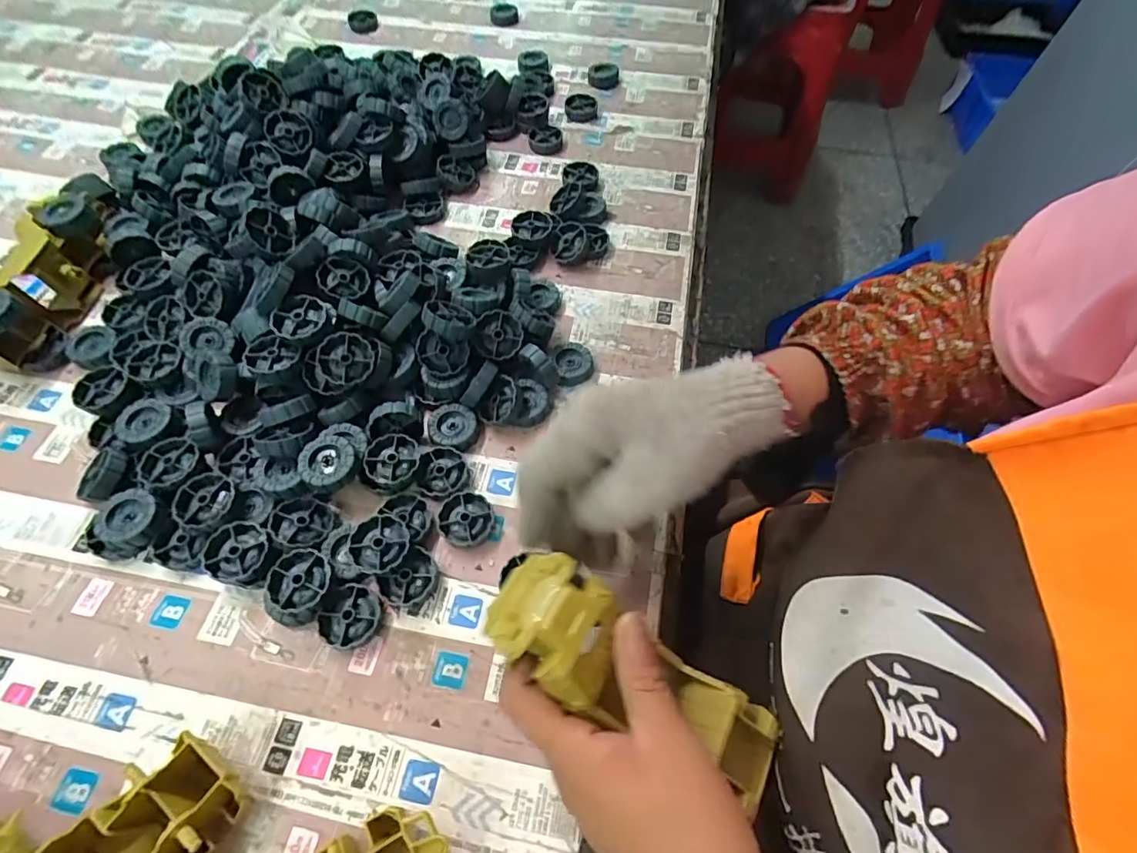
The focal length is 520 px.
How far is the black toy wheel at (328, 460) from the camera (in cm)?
36.5
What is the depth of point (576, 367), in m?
0.434
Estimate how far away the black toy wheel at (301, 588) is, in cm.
34.1
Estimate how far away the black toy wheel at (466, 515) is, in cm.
37.5
